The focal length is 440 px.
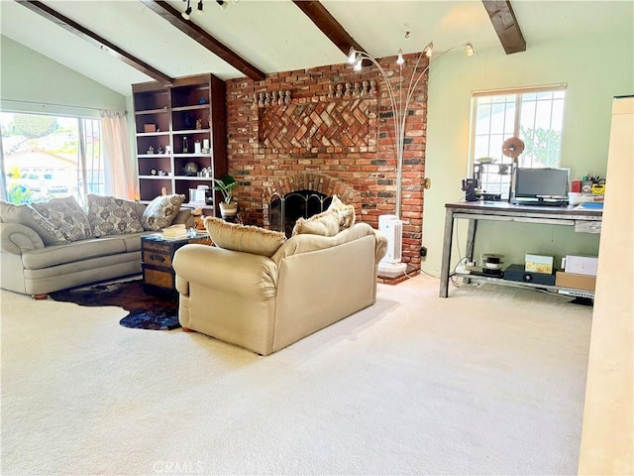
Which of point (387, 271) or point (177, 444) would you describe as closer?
point (177, 444)

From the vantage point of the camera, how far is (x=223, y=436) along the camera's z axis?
6.29 feet

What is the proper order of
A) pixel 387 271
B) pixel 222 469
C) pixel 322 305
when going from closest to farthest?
pixel 222 469 < pixel 322 305 < pixel 387 271

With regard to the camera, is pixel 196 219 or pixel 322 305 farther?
pixel 196 219

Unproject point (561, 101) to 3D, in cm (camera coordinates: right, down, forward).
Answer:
(223, -124, 400)

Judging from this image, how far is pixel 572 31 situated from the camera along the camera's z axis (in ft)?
12.3

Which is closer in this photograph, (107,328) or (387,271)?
(107,328)

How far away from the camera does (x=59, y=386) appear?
7.71 feet

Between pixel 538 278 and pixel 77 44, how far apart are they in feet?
20.1

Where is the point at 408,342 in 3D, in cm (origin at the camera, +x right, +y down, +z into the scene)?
(62, 70, 296)

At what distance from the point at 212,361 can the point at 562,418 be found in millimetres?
1878

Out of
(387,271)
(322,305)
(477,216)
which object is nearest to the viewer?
(322,305)

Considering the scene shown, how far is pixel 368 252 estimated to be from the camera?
3475 millimetres

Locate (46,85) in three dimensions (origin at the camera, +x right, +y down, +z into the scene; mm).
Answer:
(-3852, -2162, 6238)

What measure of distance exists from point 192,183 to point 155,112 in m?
1.20

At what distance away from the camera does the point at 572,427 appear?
1.99m

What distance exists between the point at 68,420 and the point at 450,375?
1.96 meters

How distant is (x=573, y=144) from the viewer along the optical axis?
3943mm

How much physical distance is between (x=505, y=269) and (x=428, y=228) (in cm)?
99

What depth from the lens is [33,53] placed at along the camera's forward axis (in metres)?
6.06

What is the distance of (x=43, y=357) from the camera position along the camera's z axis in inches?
106

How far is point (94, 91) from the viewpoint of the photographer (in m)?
6.84

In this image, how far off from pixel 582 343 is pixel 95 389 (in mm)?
3012
